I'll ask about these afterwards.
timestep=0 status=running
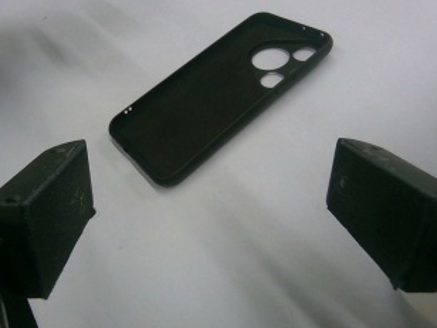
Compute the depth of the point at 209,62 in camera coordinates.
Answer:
about 251mm
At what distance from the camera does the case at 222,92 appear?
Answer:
about 229mm
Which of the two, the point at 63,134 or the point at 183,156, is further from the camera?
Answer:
the point at 63,134
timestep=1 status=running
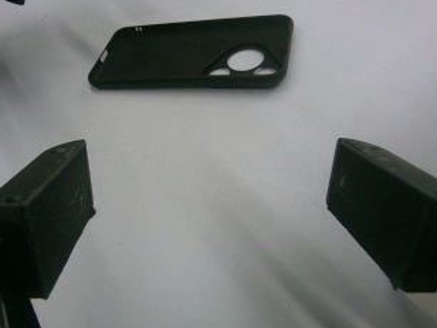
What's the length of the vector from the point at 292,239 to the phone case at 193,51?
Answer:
about 177mm
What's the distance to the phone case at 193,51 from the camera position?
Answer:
about 261mm
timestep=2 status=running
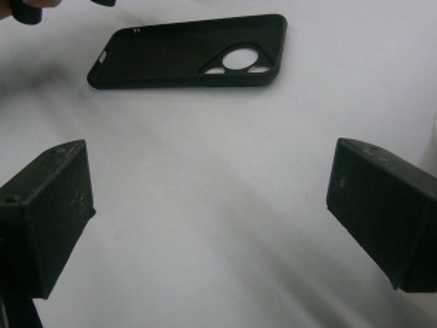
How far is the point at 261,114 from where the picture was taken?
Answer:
about 213mm
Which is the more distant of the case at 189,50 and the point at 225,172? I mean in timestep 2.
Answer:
the case at 189,50
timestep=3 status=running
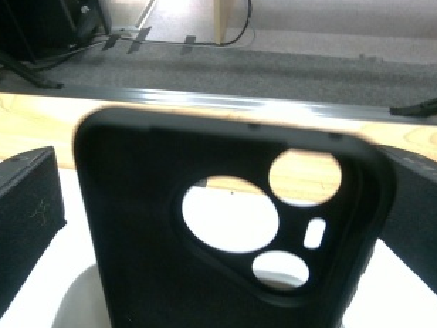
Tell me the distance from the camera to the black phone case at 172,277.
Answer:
about 101mm
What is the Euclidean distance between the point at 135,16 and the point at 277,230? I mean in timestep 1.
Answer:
about 273mm
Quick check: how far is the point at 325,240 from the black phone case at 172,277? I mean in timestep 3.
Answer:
about 49mm
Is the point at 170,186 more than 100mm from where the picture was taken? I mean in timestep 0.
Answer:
yes
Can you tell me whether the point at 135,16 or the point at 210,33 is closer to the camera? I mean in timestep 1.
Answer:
the point at 210,33
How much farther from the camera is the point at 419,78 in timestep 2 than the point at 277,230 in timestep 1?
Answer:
41mm
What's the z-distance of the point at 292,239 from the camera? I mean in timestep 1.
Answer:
about 160mm
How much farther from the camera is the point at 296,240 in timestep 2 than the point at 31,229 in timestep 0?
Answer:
96mm
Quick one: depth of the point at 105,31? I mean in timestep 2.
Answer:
about 318mm
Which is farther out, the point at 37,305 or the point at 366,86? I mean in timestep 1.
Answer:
the point at 366,86
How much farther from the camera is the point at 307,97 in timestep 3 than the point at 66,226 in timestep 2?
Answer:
1138mm
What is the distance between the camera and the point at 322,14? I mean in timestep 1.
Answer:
about 261mm
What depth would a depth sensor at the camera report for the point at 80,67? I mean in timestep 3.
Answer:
about 1376mm
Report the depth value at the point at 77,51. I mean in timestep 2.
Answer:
about 308mm
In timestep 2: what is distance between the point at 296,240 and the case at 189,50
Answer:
about 186mm
